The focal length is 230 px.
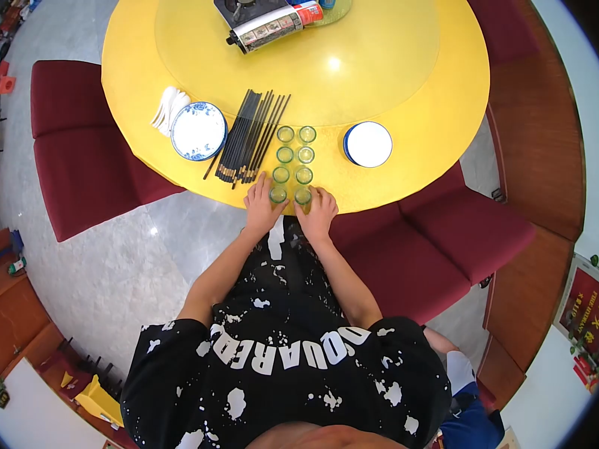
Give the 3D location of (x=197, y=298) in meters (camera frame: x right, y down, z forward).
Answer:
(-0.186, 0.136, 0.380)

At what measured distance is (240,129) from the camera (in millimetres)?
580

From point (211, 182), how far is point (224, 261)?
26.8 centimetres

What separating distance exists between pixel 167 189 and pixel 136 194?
17.4 centimetres

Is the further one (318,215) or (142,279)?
(142,279)

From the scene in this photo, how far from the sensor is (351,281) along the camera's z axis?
0.50 meters

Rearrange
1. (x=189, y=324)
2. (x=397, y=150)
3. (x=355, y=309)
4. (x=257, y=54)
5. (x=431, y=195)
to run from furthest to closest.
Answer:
(x=431, y=195)
(x=397, y=150)
(x=257, y=54)
(x=355, y=309)
(x=189, y=324)

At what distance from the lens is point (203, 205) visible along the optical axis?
1427 mm

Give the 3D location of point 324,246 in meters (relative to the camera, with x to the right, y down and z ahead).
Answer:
(0.062, 0.054, 0.572)

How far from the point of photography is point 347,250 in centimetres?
106.7

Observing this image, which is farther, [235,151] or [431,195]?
[431,195]

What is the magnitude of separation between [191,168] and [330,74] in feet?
1.58

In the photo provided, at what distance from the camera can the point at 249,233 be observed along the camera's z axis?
1.828 feet

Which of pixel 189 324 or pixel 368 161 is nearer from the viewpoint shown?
pixel 189 324

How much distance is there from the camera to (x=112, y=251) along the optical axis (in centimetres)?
149.3

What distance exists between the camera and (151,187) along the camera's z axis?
800 mm

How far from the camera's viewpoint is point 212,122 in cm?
53.9

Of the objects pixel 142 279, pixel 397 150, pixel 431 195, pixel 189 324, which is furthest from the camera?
pixel 142 279

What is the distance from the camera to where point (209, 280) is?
1.372ft

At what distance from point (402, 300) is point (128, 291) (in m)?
2.12

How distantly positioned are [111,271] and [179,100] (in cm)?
184.7

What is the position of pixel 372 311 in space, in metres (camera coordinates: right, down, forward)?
(0.151, 0.176, 0.430)

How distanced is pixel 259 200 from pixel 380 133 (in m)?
0.35
